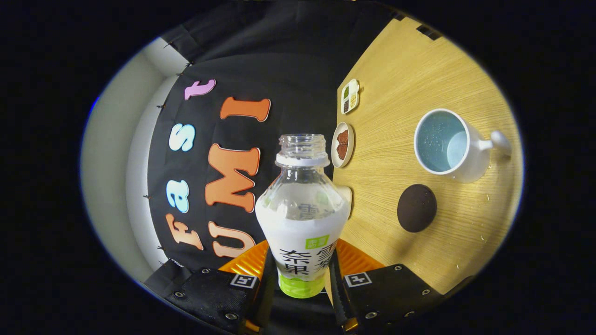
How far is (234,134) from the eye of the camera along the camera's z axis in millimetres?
708

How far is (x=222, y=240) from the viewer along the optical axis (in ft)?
2.272

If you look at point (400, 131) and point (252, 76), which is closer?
point (400, 131)

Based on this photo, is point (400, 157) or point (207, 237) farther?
point (207, 237)

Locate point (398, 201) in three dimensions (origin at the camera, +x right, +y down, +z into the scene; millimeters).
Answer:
(216, 71, 288)

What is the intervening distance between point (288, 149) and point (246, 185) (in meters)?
0.675

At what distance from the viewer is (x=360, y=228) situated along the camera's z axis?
16.51 inches

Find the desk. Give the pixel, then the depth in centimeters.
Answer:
(396, 83), 29.1 centimeters

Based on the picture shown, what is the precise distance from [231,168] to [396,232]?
2.386ft

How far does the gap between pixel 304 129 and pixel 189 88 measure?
0.935 meters

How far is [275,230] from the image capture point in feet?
0.262

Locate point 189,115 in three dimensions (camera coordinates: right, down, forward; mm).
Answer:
(-702, -415, 690)

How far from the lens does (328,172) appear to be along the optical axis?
29.06 inches

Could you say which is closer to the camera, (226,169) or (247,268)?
(247,268)

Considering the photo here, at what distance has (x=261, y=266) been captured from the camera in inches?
3.45

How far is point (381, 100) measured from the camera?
37.6 centimetres

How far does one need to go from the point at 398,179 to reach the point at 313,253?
0.309 m

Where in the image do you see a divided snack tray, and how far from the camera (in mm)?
(350, 96), 572 mm

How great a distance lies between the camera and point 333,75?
2.499ft

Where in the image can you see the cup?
[449,146]

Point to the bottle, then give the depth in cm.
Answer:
(301,223), 7.7 cm
